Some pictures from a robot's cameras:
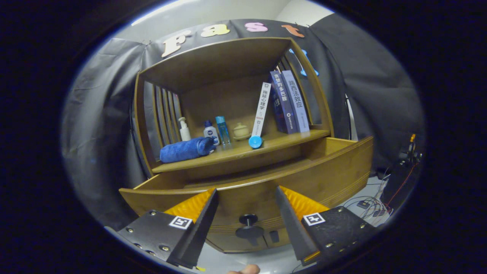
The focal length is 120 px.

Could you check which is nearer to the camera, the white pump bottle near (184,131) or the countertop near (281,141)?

the countertop

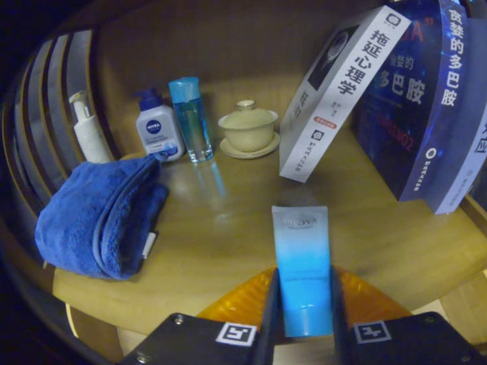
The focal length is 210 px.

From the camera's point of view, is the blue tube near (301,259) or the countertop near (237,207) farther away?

the countertop

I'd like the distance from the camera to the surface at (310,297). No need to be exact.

~108 millimeters

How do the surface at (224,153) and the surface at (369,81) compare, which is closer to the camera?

the surface at (369,81)

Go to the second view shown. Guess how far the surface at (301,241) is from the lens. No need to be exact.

~128 millimeters

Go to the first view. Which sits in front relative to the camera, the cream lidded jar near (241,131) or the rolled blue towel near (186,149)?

the rolled blue towel

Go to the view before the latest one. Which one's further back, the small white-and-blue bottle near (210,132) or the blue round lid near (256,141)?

the small white-and-blue bottle

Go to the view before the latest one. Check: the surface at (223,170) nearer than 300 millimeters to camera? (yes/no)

no

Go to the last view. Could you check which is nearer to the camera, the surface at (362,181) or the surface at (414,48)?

the surface at (414,48)

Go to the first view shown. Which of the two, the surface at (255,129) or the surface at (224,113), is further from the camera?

the surface at (224,113)

